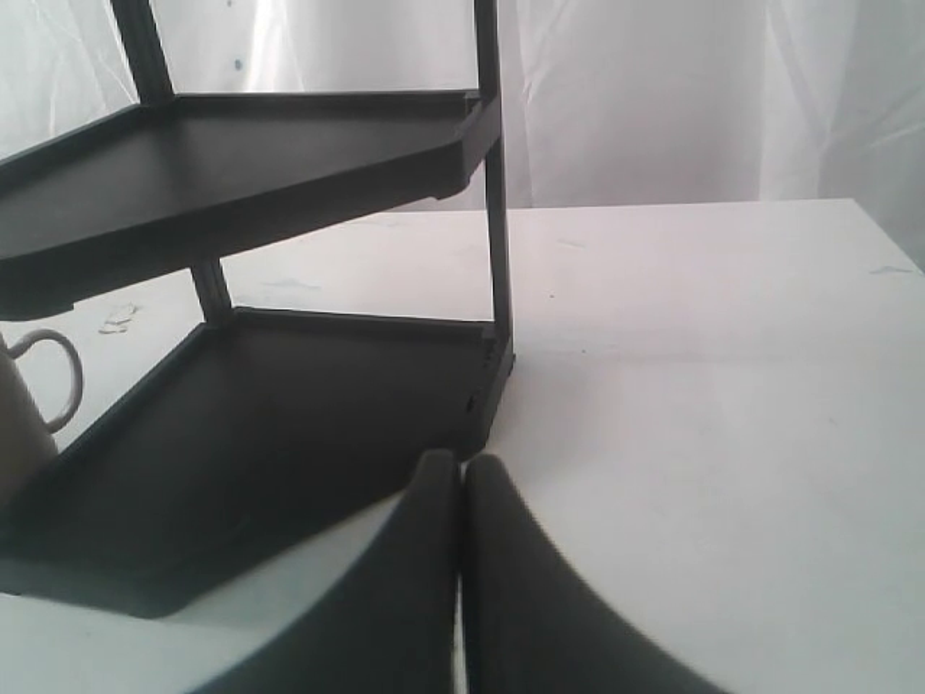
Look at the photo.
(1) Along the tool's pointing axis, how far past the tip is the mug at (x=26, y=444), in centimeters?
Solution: approximately 23.5cm
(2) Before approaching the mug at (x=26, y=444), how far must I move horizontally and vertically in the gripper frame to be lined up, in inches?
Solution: 8.9in left and 4.9in down
